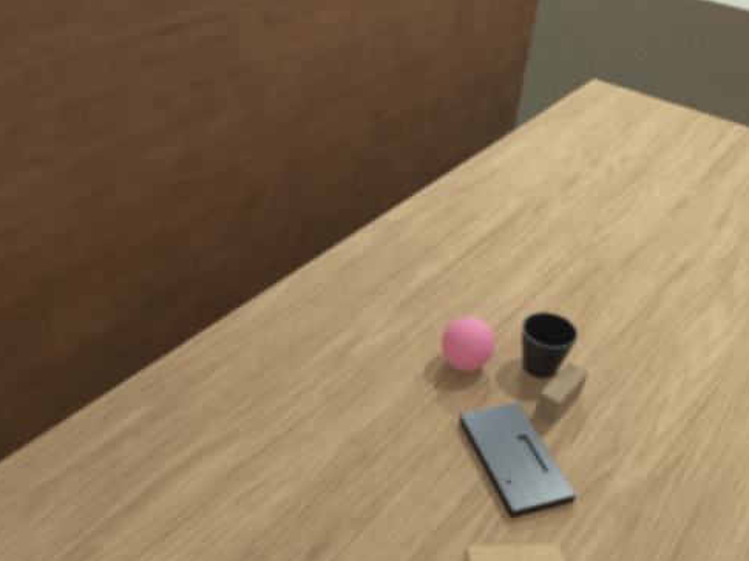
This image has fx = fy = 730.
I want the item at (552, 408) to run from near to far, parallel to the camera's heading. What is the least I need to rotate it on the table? About 38°.
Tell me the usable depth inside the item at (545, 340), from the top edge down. About 5.0 cm.
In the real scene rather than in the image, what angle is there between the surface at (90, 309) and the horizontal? About 90°.
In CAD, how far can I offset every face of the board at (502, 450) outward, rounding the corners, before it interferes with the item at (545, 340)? About 5.3 cm.
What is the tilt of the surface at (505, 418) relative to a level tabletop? About 0°.
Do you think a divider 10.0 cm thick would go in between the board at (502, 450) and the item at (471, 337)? No.
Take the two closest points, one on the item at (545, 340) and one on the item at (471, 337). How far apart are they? About 2.8 cm.
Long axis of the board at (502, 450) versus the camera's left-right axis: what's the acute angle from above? About 72°.
